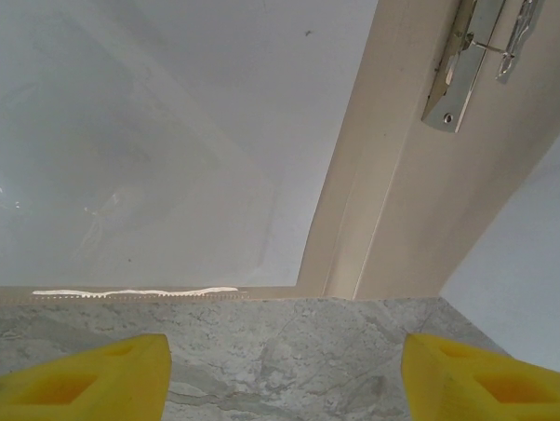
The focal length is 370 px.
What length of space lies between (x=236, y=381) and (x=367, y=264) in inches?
3.92

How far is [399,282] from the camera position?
9.03 inches

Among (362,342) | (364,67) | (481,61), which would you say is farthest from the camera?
(362,342)

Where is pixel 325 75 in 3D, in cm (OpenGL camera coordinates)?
(2.0, 5.9, -16.2)

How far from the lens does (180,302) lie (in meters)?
0.170

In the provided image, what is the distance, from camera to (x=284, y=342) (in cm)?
20.8

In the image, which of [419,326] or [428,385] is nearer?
[428,385]

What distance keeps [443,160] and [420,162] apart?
0.018 metres

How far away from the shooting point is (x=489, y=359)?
0.073 m

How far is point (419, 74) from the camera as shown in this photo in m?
0.182

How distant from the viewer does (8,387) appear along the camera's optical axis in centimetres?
6.4

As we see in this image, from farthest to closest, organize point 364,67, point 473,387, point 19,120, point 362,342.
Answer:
1. point 362,342
2. point 364,67
3. point 19,120
4. point 473,387

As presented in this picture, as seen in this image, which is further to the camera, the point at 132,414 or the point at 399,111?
the point at 399,111

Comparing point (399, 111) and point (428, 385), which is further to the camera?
point (399, 111)

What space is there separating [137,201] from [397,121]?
13.1 centimetres

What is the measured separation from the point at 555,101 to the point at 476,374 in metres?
0.240

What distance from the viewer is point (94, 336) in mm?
159

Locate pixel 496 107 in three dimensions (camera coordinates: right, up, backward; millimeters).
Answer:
(126, 60, -212)

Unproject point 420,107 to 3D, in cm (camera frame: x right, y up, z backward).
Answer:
(7.3, 5.3, -18.9)

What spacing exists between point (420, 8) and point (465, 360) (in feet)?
0.526

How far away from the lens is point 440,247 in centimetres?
23.4

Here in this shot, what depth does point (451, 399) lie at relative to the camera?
0.218 ft

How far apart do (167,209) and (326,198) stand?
0.077 meters
